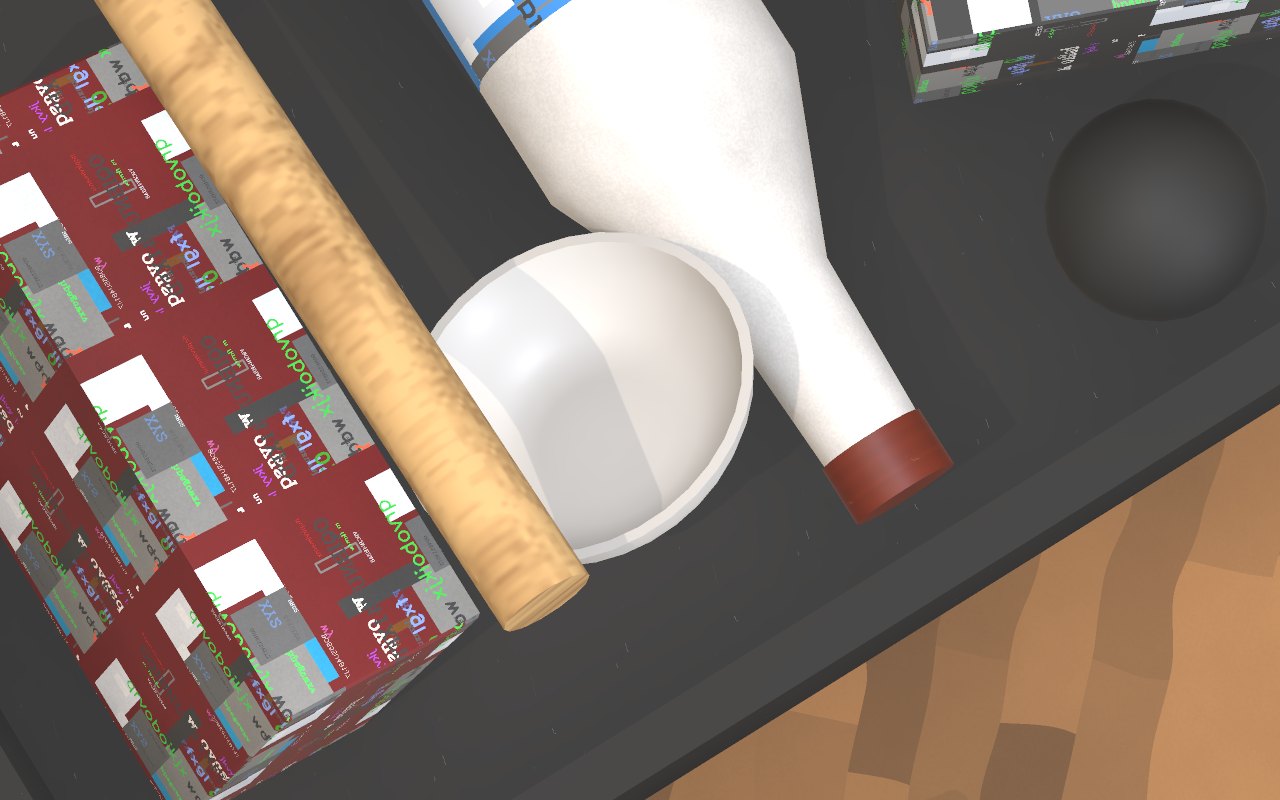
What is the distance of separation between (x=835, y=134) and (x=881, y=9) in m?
0.037

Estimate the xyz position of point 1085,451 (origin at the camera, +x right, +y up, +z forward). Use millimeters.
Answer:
(114, -13, 1238)

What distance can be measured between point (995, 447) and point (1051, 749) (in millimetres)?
83

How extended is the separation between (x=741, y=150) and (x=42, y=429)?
0.634ft

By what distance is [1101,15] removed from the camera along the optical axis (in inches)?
49.45

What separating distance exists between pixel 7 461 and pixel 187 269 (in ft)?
0.248

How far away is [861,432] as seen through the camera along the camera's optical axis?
1.259 meters

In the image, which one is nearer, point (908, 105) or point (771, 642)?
point (771, 642)

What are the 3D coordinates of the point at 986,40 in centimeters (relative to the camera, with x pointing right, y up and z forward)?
(9.0, 9.3, 126.0)

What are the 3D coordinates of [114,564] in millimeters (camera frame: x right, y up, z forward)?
(-133, -42, 1232)

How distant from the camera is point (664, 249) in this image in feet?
4.134

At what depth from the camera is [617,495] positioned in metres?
1.257

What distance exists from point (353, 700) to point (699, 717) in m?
0.088

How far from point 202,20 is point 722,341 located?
0.157 meters

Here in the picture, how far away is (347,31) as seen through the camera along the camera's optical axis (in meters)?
1.328

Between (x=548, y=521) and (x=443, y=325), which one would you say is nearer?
(x=548, y=521)

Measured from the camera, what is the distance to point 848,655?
1239 millimetres

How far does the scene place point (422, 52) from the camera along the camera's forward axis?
1.327 metres

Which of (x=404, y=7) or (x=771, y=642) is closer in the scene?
(x=771, y=642)

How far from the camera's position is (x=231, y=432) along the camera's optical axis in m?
1.215

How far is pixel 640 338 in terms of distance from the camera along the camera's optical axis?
1.276 meters
